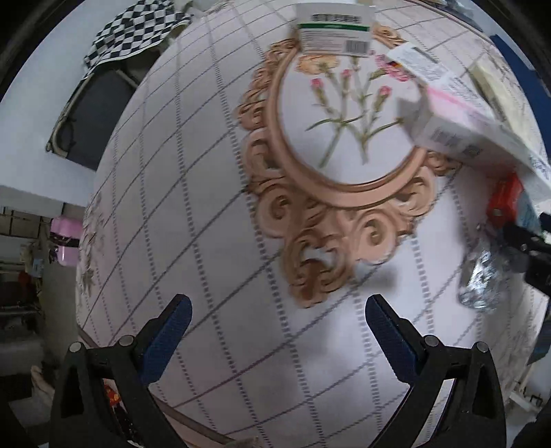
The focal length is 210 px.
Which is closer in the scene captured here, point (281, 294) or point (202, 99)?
point (281, 294)

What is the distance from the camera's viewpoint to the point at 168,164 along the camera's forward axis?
18.1 centimetres

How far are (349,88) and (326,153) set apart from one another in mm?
81

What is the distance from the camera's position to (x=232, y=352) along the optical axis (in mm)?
145

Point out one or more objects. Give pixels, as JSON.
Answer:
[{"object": "toothpaste box", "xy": [458, 117]}]

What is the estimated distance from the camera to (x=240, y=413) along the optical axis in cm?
13.6

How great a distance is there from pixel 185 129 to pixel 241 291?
16.7 cm

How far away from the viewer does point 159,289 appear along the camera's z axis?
0.540 ft

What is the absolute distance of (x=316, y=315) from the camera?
0.454 ft

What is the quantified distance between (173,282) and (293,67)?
0.792 ft

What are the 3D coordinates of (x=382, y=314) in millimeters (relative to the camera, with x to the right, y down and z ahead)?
(50, 38, 86)

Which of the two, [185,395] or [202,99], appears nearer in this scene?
[185,395]

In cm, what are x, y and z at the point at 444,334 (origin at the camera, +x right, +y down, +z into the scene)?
(13.3, 8.0, 11.4)

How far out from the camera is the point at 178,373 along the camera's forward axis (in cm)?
15.1

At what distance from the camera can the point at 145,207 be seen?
0.180 m

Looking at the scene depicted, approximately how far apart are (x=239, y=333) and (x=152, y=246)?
0.111m

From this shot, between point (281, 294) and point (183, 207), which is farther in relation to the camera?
point (183, 207)

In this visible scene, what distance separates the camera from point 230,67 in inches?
7.41
